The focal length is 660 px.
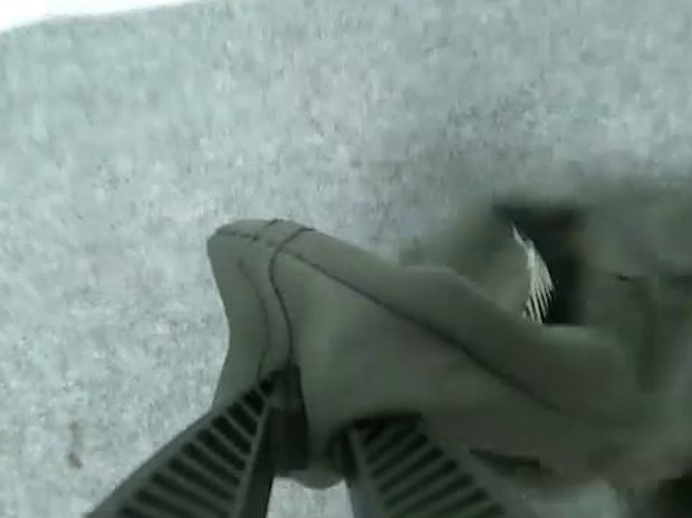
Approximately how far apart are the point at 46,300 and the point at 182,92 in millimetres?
121

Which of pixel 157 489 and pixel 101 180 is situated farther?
pixel 101 180

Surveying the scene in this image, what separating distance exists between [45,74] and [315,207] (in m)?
0.156

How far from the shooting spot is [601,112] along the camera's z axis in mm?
328

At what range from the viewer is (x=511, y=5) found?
1.137 feet

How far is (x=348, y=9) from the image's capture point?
13.74 inches

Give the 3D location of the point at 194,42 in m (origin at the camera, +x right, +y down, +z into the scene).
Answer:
(-0.078, -0.111, 0.347)

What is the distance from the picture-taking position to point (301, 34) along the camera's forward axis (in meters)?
0.346

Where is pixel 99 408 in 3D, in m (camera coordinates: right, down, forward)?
(-0.109, 0.066, 0.296)

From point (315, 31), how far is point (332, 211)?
0.322 ft

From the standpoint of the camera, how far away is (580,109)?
0.329 m

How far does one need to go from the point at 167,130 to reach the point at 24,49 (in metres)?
0.090

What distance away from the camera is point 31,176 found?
1.077 ft

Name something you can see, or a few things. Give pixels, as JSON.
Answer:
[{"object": "dark shirt", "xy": [499, 351]}]

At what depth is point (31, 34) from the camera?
35.1cm

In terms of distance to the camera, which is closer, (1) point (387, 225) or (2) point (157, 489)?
(2) point (157, 489)

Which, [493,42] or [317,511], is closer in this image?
[317,511]

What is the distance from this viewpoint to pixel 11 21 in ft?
1.154
